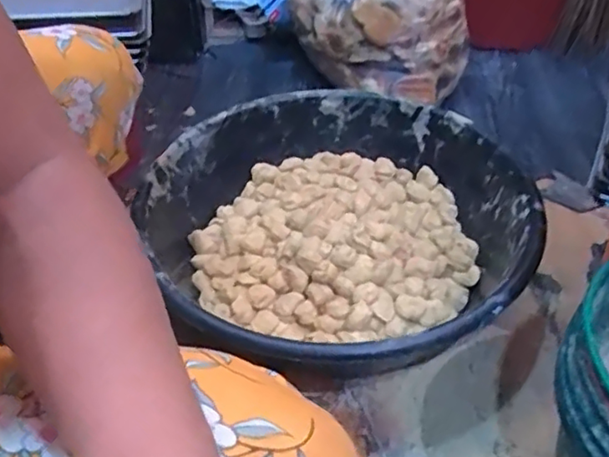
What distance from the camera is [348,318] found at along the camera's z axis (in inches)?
33.25

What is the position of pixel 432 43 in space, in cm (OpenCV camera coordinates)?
(26.1, -37.9, 122.5)

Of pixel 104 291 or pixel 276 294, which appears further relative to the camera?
pixel 276 294

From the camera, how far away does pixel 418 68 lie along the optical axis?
4.224ft

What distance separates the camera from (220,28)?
170.3cm

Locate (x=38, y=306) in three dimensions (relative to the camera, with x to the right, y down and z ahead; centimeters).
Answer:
(-13.2, 3.8, 30.0)

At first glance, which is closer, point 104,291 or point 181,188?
point 104,291

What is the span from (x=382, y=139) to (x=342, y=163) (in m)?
0.105

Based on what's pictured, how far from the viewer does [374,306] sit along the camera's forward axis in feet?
2.775

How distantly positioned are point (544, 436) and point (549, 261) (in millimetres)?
379

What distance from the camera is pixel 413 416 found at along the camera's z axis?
30.28 inches

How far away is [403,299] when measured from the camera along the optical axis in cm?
85.5

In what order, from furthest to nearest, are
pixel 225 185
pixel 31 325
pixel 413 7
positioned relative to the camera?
pixel 413 7
pixel 225 185
pixel 31 325

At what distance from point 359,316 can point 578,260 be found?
0.424 metres

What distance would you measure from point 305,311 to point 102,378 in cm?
57.8

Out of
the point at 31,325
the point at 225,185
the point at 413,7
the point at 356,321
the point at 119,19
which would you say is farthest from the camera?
the point at 413,7

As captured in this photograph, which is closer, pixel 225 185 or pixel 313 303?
pixel 313 303

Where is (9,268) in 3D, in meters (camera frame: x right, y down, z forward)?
(-0.150, 0.020, 0.307)

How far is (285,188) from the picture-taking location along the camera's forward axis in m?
1.043

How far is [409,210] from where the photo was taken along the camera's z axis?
1.008 metres

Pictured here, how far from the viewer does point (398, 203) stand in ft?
3.306

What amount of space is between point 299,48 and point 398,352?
0.948m

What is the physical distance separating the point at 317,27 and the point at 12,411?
1123mm
